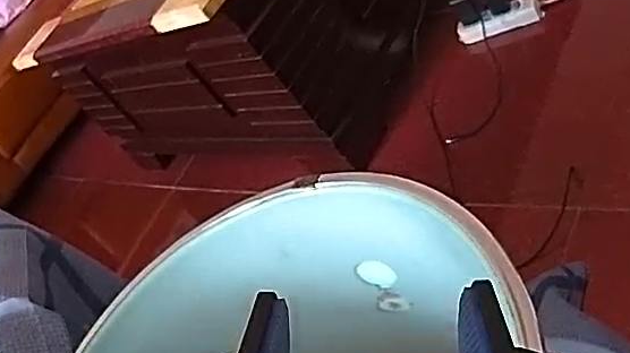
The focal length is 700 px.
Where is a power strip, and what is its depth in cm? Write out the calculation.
Location: (527, 10)
Edge pixels: (457, 33), (541, 5)
Apparent size = sqrt((541 - 457)**2 + (33 - 5)**2) = 89 px
Actual size ~ 17.1 cm
Distance from the camera = focal length * actual size / apparent size = 700 * 17.1 / 89 = 134.5 cm
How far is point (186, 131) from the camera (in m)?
1.439
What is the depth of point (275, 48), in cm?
111.7
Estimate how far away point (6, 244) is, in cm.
37.8
